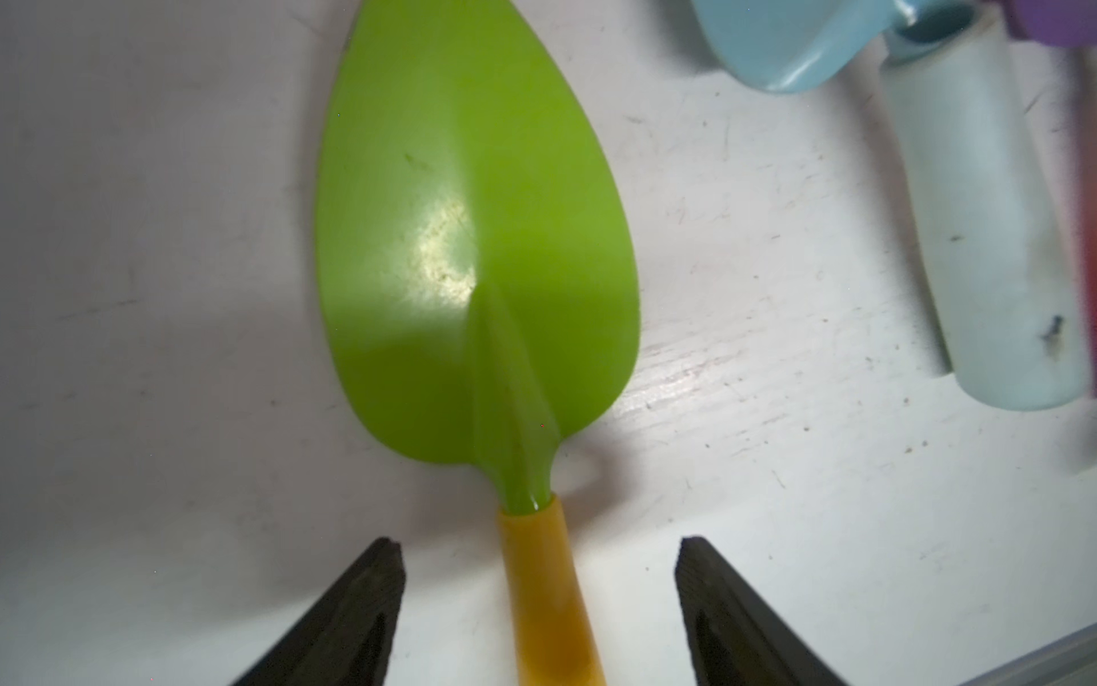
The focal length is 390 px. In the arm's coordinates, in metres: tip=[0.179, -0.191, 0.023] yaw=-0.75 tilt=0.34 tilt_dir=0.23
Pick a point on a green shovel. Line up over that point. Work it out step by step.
Green shovel: at (474, 238)
Going straight down, the gripper lands at: (541, 552)
Offset right in the image ≈ -0.014 m
Offset up in the image ≈ 0.071 m
Image right, in the arm's axes = (cos(yaw), sin(yaw)) = (cos(-0.75), sin(-0.75)) = (0.732, -0.682)
Image up, in the arm's axes = (-sin(yaw), cos(yaw)) = (0.682, 0.732)
Move = offset right × image right + offset up × image up = -0.014 × (0.732, -0.682) + 0.071 × (0.682, 0.732) = (0.038, 0.062) m
Goal = tip + move = (0.179, -0.191) + (0.038, 0.062) = (0.217, -0.129) m
Distance to move = √(0.038² + 0.062²) = 0.073 m
Already lined up (within 0.02 m)? 0.073 ≥ 0.02, so no
